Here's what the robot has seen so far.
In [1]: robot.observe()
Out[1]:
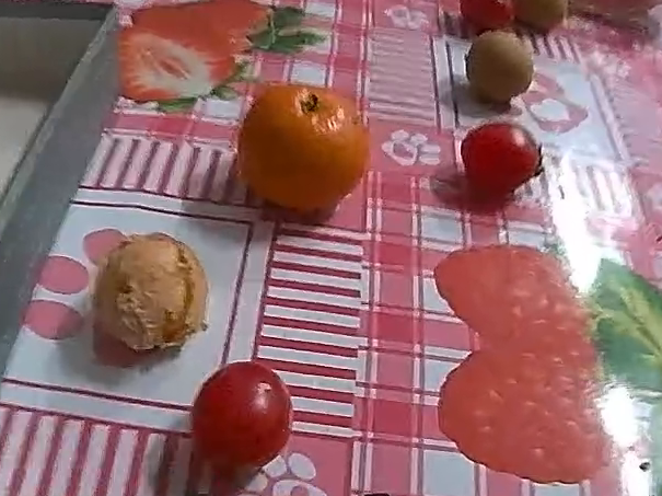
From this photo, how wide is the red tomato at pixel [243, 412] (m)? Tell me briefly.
Around 0.020m across.
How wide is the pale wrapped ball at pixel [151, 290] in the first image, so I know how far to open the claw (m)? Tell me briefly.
Around 0.027m, I'd say.
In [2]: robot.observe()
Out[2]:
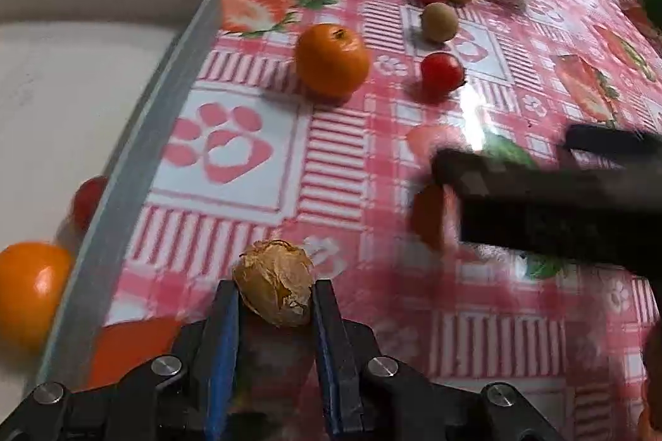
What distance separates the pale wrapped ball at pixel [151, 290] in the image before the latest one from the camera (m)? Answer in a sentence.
It's 0.148m away.
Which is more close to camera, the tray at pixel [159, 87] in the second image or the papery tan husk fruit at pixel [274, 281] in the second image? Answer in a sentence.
I'd say the papery tan husk fruit.
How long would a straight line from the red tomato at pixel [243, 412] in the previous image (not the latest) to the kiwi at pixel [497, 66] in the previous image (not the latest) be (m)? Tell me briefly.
About 0.165m apart.
